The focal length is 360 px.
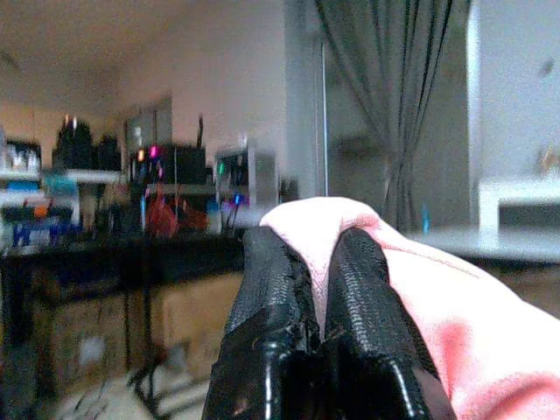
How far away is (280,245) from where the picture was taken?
0.267 feet

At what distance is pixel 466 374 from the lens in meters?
0.072

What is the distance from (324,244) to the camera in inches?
3.30

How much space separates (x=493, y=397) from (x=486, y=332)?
1.9 centimetres

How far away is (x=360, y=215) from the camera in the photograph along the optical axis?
0.346ft

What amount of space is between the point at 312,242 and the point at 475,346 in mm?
41

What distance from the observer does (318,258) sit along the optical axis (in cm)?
7.9

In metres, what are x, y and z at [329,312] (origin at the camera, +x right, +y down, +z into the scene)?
(0.009, 0.020, 0.068)

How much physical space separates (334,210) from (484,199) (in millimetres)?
1289

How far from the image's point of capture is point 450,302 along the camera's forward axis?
0.085 metres

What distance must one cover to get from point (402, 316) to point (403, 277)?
3.0 cm

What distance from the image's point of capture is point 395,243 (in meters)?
0.101

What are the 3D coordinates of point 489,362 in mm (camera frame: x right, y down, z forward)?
(42, 32, 72)

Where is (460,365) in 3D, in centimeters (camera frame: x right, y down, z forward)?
(3.7, 3.3, 7.4)

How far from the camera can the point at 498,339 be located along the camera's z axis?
0.271 feet

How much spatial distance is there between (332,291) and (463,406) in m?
0.033

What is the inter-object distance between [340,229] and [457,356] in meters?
0.038

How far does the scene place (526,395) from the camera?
0.227ft
